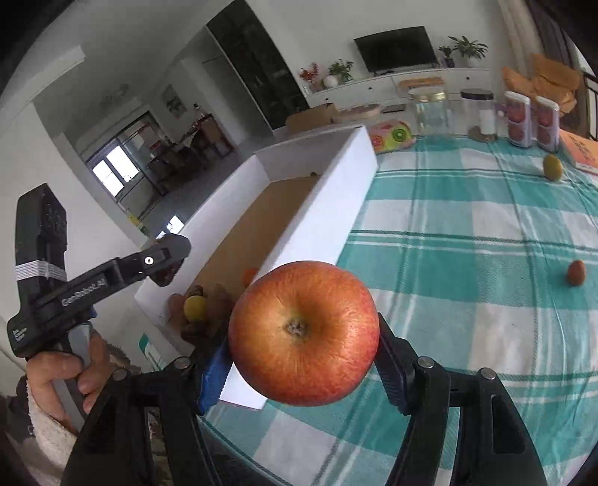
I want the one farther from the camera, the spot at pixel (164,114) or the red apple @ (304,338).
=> The spot at pixel (164,114).
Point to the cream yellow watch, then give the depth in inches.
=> I can't spot any cream yellow watch.
